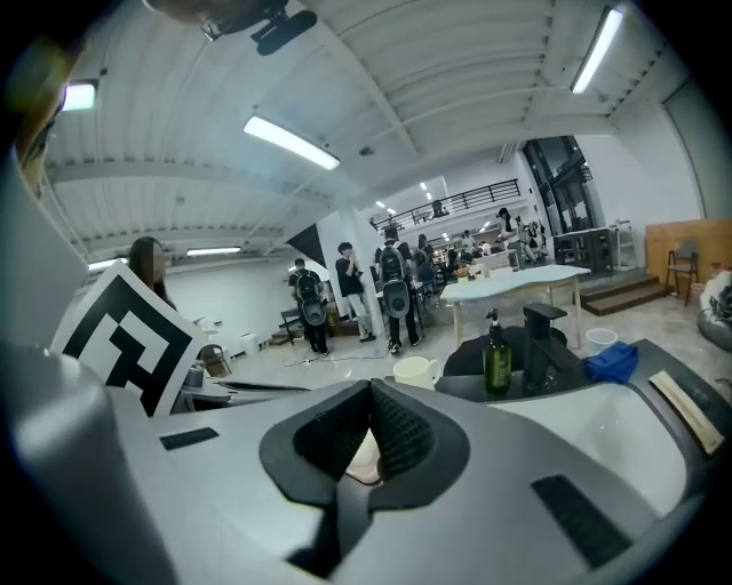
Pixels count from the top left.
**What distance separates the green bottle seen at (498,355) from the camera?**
The distance from the camera to the green bottle seen at (498,355) is 1.0 feet.

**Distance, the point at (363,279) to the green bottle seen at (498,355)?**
Between the point at (363,279) and the green bottle seen at (498,355), the distance is 10.2 feet.

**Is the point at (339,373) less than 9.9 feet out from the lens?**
yes

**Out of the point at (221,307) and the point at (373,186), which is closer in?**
Of the point at (221,307) and the point at (373,186), nearest the camera position is the point at (373,186).

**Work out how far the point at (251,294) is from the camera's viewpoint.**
The camera is separated from the point at (251,294) by 15.8 feet.

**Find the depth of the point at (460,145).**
The image puts the point at (460,145) at a depth of 6.7 feet.

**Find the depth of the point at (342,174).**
The camera is separated from the point at (342,174) by 8.7 feet.

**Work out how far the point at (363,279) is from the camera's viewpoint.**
The scene depth at the point at (363,279) is 11.0 feet.

